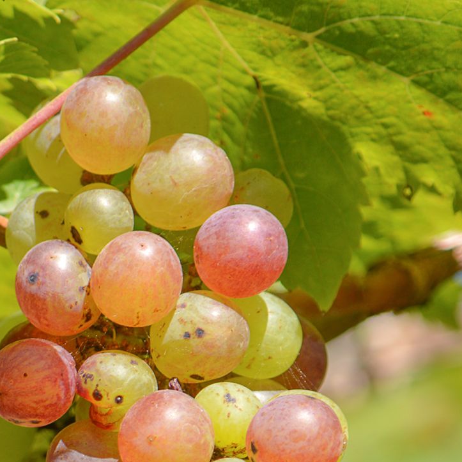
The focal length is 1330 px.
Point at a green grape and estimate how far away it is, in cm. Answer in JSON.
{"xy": [181, 181], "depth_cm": 25.0}
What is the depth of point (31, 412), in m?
0.236
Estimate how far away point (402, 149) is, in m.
0.299
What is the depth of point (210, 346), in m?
0.242
